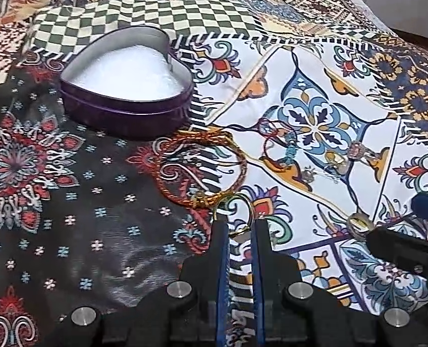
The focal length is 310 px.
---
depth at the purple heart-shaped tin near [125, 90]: 0.21m.
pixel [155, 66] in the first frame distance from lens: 0.23m.
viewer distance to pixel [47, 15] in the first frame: 0.27m.
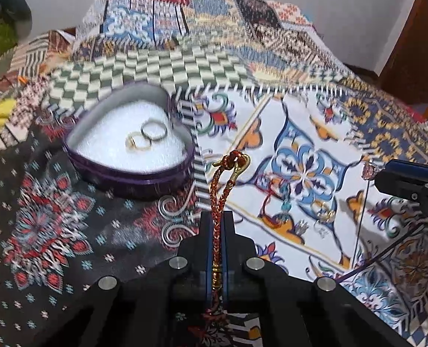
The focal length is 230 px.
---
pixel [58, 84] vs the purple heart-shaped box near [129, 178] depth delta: 0.06m.
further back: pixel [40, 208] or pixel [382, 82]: Pixel [382, 82].
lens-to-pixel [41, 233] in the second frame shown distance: 0.13m.
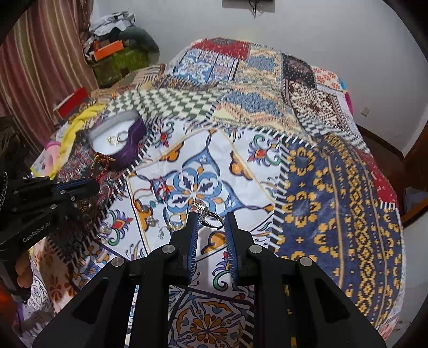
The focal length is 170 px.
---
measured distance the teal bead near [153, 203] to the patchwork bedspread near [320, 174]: 0.20m.
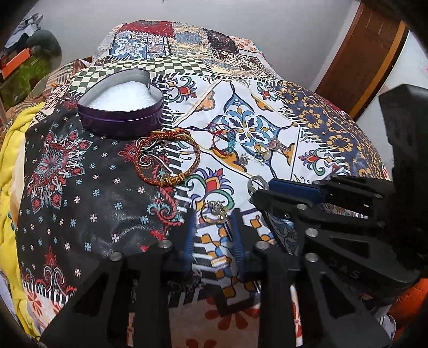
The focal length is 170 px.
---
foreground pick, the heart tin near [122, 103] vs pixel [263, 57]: The heart tin near [122, 103].
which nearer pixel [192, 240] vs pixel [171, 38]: Pixel [192, 240].
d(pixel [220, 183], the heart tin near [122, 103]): 0.13m.
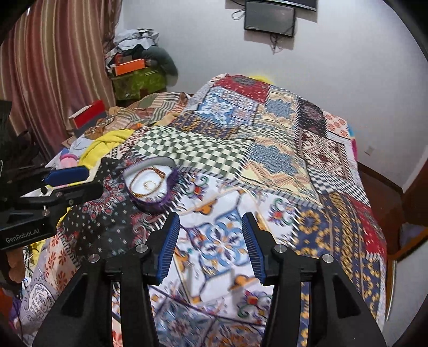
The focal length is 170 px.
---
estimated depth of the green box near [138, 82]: 1.25m.
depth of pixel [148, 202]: 0.23m.
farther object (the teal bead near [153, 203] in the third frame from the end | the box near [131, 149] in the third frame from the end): The box.
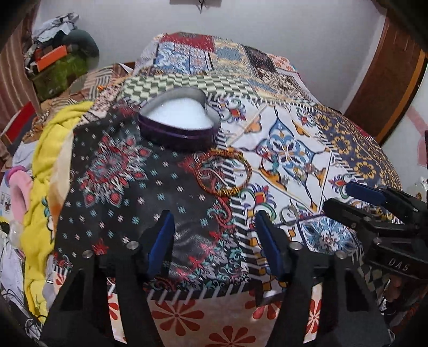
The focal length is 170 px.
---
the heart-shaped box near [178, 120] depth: 0.19m.
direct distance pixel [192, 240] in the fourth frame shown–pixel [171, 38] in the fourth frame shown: 0.71m.
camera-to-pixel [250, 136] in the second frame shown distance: 0.21m.
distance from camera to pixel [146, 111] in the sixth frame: 0.18m.
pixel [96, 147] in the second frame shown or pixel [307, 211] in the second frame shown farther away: Pixel [307, 211] in the second frame shown.
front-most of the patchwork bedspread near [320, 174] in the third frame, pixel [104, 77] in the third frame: The patchwork bedspread near [320, 174] in the third frame.
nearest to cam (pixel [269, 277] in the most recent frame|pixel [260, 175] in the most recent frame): Pixel [269, 277] in the most recent frame.
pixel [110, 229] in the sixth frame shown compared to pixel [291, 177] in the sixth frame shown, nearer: Pixel [110, 229] in the sixth frame shown.
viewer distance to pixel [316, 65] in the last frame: 1.24m.
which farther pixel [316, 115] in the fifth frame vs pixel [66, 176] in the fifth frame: Pixel [316, 115] in the fifth frame.
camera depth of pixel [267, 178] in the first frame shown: 0.21m.
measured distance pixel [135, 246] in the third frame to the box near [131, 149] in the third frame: 0.13m.
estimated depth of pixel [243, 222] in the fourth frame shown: 0.10m.
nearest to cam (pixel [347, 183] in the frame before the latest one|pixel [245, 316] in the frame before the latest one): Pixel [245, 316] in the frame before the latest one.
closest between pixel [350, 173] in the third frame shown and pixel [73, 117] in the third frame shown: Pixel [350, 173] in the third frame shown.
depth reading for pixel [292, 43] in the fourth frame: 1.22m.
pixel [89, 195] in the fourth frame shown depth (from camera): 0.10m.
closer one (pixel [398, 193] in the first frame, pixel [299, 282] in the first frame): Pixel [299, 282] in the first frame.
